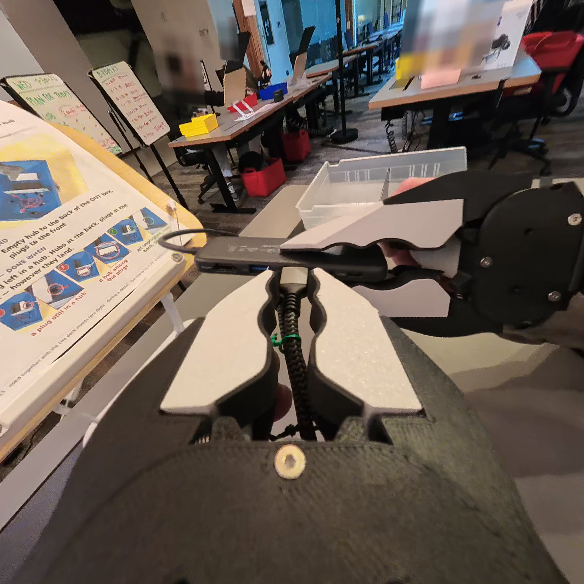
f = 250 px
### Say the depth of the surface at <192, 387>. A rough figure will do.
About 0.07 meters.

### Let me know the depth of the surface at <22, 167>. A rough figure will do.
About 0.25 meters.

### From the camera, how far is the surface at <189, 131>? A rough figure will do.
About 2.22 meters.

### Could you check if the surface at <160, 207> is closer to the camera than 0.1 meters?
No.

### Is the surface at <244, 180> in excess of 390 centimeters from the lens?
No.

